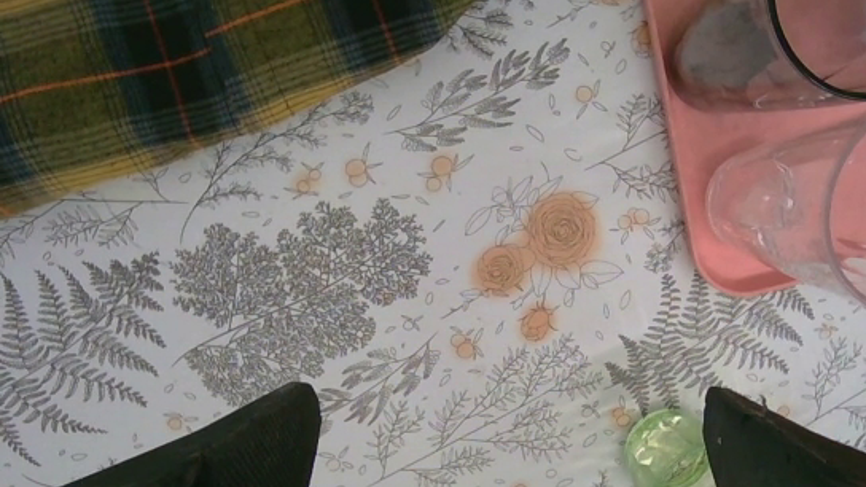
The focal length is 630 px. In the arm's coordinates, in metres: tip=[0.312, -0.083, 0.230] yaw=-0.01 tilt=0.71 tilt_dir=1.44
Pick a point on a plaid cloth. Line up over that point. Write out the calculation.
Plaid cloth: pixel (191, 48)
Where the gripper would land: (475, 291)
Gap right in the image: about -0.139 m
Gap up in the image: about 0.127 m
Image right, in the arm's axes = (cos(yaw), sin(yaw)) = (cos(-0.01), sin(-0.01)) = (1.000, -0.010)
Image up, in the arm's axes = (-sin(yaw), cos(yaw)) = (0.010, 1.000)
Move = gap right * image right + gap up * image up = -0.139 * (1.000, -0.010) + 0.127 * (0.010, 1.000) = (-0.138, 0.128) m
New position = tip + move = (0.312, -0.083) + (-0.138, 0.128) = (0.174, 0.045) m
Distance to move = sqrt((-0.138)^2 + 0.128^2) = 0.188 m
Lined up to begin with (within 0.02 m)? 0.188 >= 0.02, so no
